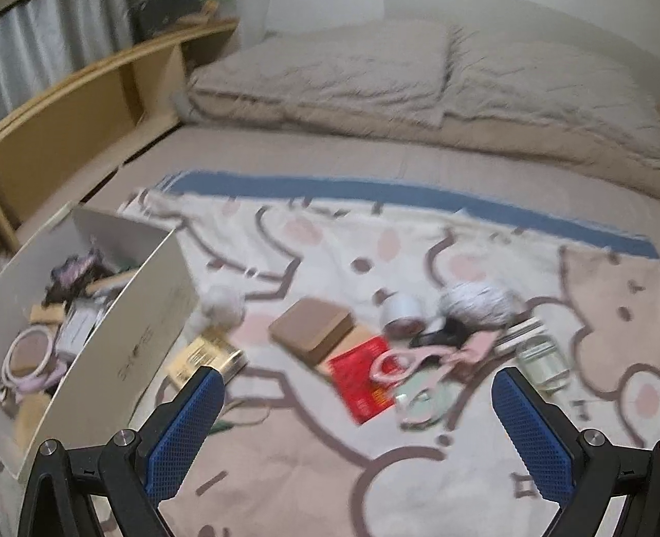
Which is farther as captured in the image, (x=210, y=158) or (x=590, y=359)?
(x=210, y=158)

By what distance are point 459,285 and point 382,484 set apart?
19.7 centimetres

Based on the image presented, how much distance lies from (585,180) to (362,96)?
54.3cm

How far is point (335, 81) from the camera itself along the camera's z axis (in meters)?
0.662

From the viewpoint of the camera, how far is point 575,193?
48.1cm

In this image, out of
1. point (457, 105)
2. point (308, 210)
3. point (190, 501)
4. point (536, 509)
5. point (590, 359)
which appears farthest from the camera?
point (457, 105)

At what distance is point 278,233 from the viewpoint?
0.432 m

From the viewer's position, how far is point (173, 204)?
1.563 ft

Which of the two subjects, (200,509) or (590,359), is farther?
(590,359)

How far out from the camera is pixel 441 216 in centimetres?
39.4

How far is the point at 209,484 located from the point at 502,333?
303mm

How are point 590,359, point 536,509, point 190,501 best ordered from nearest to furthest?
point 536,509 < point 190,501 < point 590,359

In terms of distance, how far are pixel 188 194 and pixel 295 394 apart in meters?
0.387

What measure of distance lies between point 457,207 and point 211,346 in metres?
0.373

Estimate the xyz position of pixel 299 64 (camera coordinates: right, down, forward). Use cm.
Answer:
(-8.8, -51.7, 68.7)

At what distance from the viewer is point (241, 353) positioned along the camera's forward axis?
0.943 feet

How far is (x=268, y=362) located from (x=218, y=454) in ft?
0.341

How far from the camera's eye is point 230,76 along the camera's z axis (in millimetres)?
714

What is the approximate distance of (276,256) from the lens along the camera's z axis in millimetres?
403

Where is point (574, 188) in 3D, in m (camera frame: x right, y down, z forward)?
(0.496, -0.173, 0.494)

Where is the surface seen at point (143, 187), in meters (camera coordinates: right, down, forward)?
(-0.413, -0.178, 0.595)

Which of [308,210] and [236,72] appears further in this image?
[236,72]

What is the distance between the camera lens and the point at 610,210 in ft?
1.425
